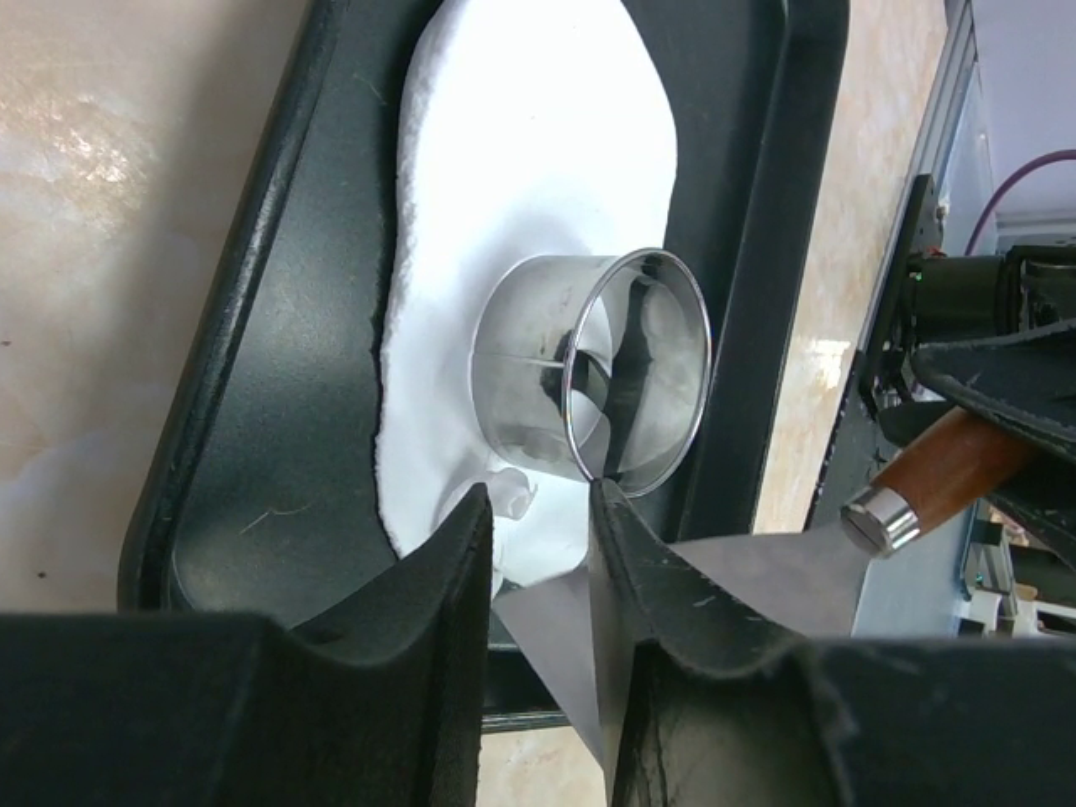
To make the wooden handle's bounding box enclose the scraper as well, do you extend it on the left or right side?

left

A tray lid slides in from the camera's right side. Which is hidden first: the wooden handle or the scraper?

the wooden handle

